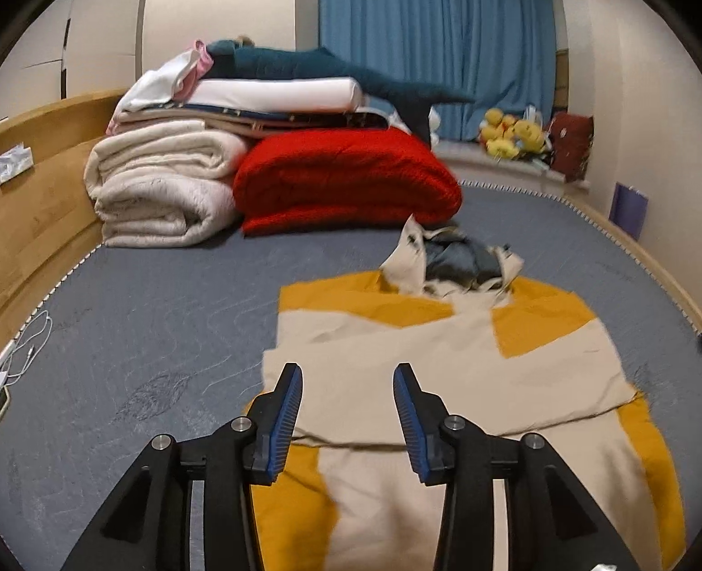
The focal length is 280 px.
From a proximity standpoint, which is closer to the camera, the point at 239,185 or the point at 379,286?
the point at 379,286

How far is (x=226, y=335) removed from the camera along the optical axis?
408 millimetres

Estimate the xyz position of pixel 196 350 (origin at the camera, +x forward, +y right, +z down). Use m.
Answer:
(0.378, -0.240, 0.100)

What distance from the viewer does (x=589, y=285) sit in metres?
0.515

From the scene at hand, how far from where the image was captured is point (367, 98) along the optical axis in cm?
72.2

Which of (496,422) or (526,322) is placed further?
(526,322)

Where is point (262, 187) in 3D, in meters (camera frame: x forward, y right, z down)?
(0.620, -0.211, -0.236)

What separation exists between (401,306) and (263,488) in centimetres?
30.6

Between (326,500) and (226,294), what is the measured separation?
0.409m

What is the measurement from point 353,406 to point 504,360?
0.732ft

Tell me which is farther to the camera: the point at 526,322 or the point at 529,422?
the point at 526,322

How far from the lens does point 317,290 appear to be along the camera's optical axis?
0.446 metres

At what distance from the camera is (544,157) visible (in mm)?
1097

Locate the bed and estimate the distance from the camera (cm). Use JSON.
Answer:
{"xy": [146, 316], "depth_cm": 44.1}

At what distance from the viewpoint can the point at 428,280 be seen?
18.90 inches

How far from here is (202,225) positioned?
0.627 meters

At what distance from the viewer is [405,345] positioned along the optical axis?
367 mm

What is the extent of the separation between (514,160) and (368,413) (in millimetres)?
1324
